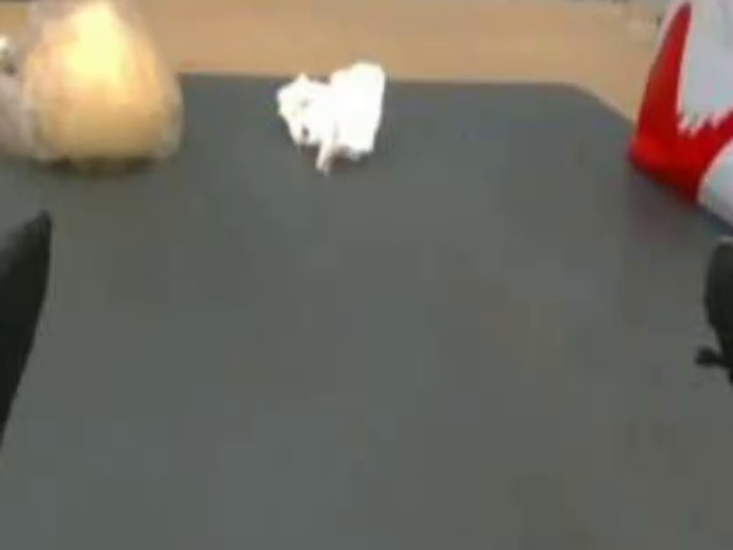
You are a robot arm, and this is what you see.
the white tissue at (330,113), width
Tell me briefly. Just about 55 mm.
Give the depth of the white tissue at (330,113) relative to the camera. Tell me briefly. Estimated at 470 mm.
